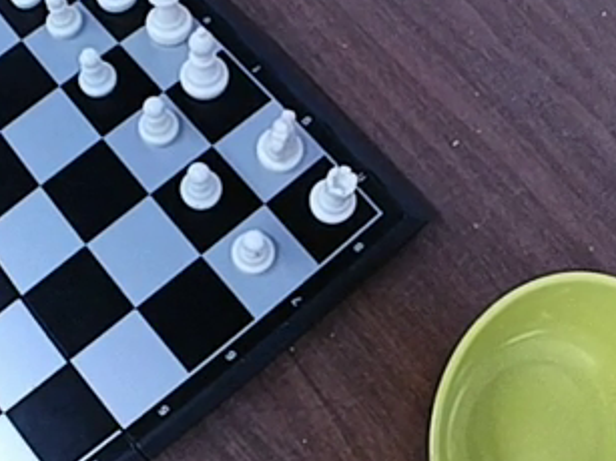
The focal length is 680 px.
The depth of the point at (77,79) is 10.6 in.
The point at (277,95) has a depth from the camera of 10.8 in.
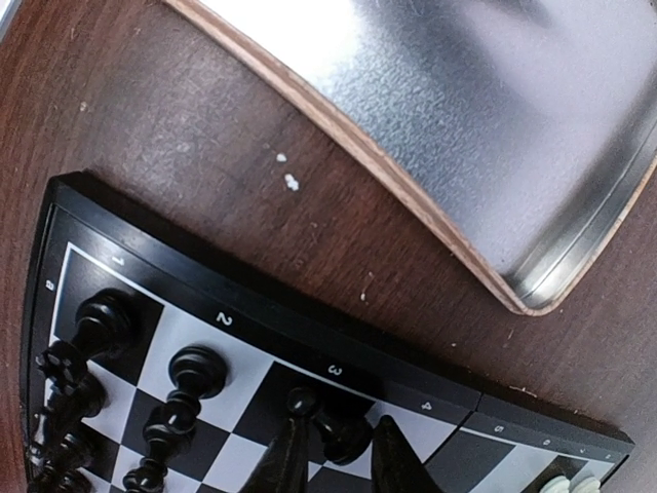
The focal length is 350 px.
The depth of the point at (539,40) is 3.2 in.
The point at (382,302) has a depth from the camera of 4.0 in.
